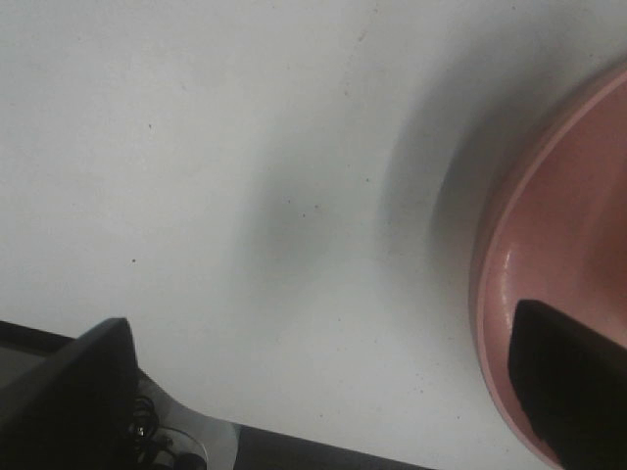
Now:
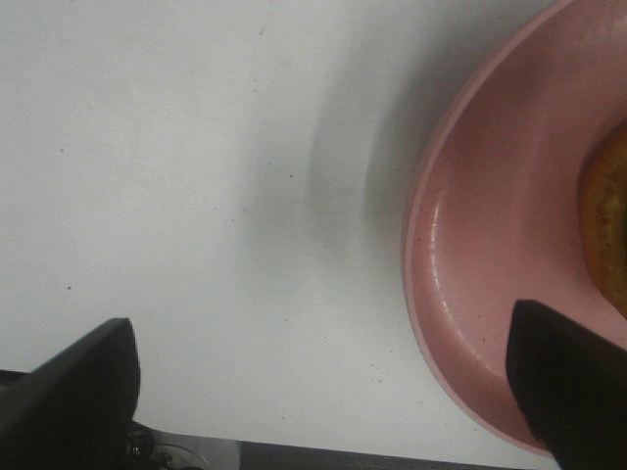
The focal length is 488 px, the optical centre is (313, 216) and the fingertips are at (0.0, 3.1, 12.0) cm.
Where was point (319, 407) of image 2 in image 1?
[356, 410]
